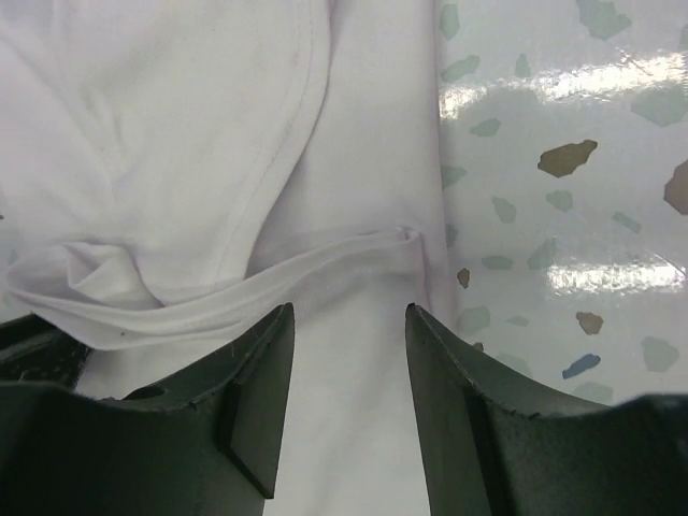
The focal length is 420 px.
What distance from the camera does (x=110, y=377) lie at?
0.249 meters

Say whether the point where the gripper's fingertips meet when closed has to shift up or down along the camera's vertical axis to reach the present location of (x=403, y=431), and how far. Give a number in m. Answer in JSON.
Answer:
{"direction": "down", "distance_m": 0.061}

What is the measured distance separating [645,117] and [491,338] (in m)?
0.098

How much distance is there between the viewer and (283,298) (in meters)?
0.188

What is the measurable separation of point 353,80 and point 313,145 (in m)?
0.031

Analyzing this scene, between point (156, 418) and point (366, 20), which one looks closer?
point (156, 418)

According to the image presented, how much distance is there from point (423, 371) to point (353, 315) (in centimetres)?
7.8

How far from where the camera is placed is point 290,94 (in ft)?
0.556

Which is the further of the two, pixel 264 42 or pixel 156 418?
pixel 264 42

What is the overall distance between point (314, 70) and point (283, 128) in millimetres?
26

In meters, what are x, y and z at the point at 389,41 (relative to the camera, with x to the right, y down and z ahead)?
(0.014, -0.083, 0.157)

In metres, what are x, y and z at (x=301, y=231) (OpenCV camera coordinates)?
(-0.023, -0.015, 0.188)

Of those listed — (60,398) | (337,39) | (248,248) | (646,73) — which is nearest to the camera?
(60,398)

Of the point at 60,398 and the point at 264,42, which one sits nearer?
the point at 60,398

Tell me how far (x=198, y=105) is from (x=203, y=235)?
0.056 meters

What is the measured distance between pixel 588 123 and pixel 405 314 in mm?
95

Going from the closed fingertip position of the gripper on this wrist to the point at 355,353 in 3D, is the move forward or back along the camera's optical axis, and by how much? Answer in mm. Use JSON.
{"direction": "forward", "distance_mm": 45}

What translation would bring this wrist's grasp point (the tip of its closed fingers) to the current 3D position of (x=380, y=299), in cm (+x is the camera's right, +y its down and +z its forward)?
(1.3, -0.3, 3.6)

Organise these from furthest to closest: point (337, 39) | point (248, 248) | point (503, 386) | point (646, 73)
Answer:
point (248, 248) → point (337, 39) → point (646, 73) → point (503, 386)

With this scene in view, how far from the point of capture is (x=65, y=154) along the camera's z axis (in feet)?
0.692

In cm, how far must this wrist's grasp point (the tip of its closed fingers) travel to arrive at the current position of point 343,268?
3.8

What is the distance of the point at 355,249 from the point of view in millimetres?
181

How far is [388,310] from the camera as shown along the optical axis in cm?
18.6

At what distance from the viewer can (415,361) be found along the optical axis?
12.8 centimetres

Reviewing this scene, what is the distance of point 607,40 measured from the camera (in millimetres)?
138

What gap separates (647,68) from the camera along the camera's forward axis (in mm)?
137

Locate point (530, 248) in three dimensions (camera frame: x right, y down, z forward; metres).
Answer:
(0.070, -0.006, 0.165)
